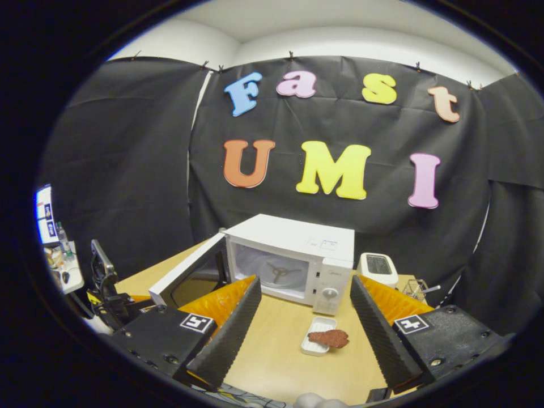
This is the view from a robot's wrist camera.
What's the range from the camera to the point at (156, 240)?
919 millimeters
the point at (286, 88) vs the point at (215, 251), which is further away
The point at (286, 88)
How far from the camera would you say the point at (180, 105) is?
900 millimeters
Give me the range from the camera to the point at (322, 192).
917 millimeters
